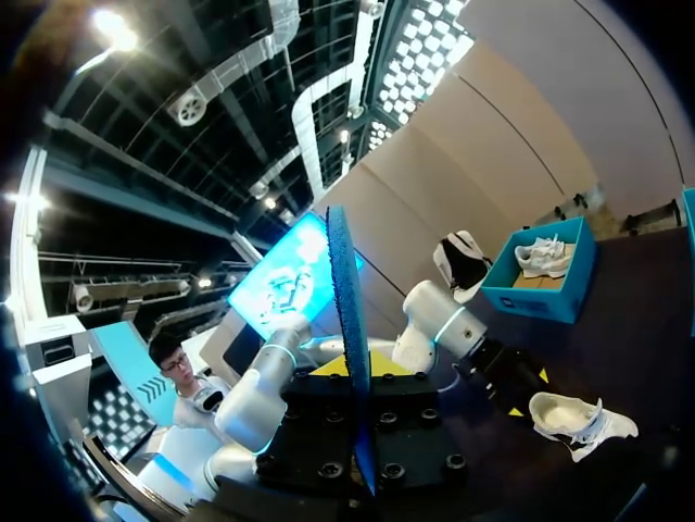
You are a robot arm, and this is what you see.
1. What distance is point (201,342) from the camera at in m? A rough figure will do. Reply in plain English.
Point (201,342) has a depth from the camera of 2.6 metres.
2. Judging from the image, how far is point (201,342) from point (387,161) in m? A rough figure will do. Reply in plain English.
The direct distance between point (201,342) and point (387,161) works out to 3.4 metres.
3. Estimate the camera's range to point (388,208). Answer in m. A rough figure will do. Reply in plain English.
In this image, the depth of point (388,208) is roughly 2.1 metres.
